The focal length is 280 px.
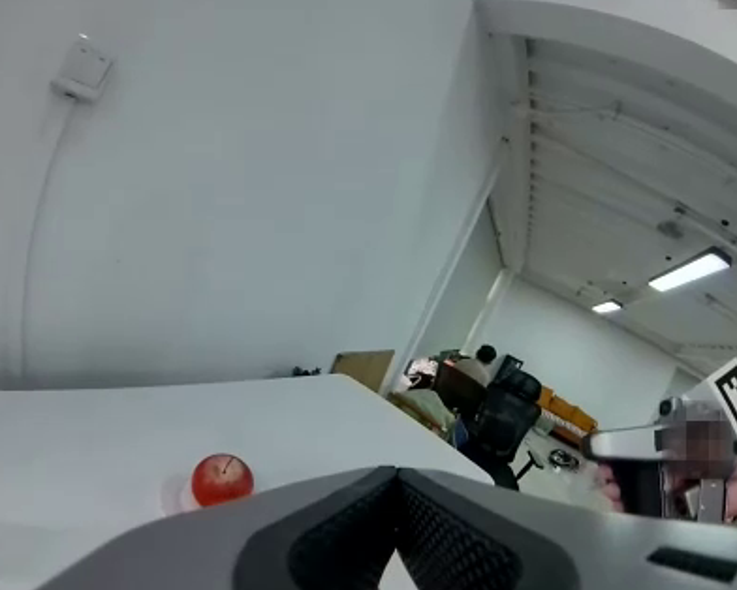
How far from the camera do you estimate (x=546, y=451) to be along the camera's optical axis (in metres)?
3.40

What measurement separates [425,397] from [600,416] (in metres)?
4.85

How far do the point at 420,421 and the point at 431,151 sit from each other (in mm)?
1361

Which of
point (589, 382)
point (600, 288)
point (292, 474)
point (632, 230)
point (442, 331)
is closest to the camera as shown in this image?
point (292, 474)

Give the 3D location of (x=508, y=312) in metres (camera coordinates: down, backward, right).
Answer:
(0.288, -4.907, 2.606)

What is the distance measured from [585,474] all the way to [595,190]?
4.17m

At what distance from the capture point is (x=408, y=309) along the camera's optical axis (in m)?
1.64

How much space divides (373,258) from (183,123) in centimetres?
79.2

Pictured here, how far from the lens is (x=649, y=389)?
3.63 metres

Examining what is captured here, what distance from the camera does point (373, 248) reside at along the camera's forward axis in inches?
43.54

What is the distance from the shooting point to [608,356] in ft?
13.33

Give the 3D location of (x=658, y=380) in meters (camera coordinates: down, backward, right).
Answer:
(1.418, -3.576, 5.404)

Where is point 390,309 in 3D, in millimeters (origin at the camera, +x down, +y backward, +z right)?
(70, -1431, 109)

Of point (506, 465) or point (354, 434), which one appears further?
point (506, 465)

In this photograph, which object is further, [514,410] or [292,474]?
[514,410]

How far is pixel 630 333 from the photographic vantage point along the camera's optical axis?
392.0cm

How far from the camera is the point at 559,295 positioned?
4.56 metres

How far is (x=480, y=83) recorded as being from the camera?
3.956 ft

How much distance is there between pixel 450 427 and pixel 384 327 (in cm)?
66.0

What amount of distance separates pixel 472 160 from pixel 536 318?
4209 mm

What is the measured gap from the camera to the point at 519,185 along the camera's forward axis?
227.9 centimetres

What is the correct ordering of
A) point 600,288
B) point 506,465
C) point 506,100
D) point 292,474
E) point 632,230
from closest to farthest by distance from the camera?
point 292,474 < point 506,100 < point 506,465 < point 632,230 < point 600,288

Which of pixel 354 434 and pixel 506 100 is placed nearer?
pixel 354 434
